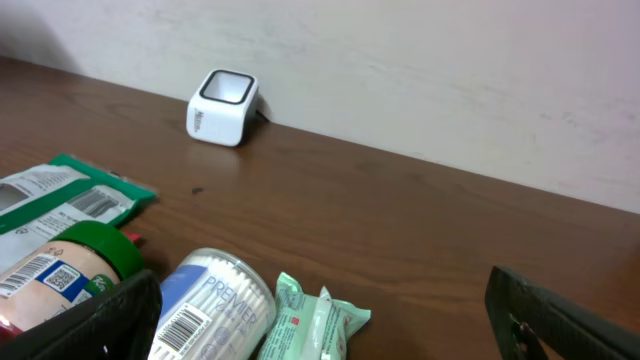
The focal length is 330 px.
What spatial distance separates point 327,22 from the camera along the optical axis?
1.754ft

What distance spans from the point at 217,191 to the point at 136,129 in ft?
0.682

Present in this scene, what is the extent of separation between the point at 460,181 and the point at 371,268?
0.309 m

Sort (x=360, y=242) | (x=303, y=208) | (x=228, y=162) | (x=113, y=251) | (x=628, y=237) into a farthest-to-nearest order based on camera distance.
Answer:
(x=628, y=237) → (x=228, y=162) → (x=303, y=208) → (x=360, y=242) → (x=113, y=251)

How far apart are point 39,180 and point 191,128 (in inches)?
8.30

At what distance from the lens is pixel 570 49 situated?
1.618 ft

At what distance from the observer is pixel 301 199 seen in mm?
430

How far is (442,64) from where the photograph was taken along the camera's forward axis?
53.4 centimetres

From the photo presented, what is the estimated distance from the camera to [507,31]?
497 mm

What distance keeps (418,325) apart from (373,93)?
400 millimetres

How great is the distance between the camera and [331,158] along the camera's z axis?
21.68 inches

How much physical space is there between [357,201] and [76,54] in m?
0.632

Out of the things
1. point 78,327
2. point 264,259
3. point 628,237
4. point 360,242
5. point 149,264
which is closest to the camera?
point 78,327

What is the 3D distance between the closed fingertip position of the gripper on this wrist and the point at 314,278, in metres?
0.234

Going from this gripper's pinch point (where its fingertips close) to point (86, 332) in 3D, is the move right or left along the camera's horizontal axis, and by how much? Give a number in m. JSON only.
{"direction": "left", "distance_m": 0.048}

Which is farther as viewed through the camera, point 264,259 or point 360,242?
point 360,242

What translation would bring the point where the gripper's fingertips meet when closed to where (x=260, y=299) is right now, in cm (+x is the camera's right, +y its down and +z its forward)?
(-3.7, 4.6, 12.0)

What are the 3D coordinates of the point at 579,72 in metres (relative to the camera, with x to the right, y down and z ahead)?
(0.413, -0.167, 0.505)

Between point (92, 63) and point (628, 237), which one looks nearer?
point (628, 237)

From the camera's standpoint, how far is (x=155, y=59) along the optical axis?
2.021 feet

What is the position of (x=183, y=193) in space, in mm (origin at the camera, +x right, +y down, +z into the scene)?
(-163, 18, 395)

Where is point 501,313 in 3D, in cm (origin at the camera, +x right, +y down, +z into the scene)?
(5.0, 3.7, 8.7)

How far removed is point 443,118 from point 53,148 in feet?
1.954

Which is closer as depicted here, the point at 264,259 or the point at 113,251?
the point at 113,251

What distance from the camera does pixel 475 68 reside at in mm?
528

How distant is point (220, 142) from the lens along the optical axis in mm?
507

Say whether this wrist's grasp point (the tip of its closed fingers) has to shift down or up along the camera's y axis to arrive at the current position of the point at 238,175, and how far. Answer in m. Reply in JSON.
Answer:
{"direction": "up", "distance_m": 0.039}
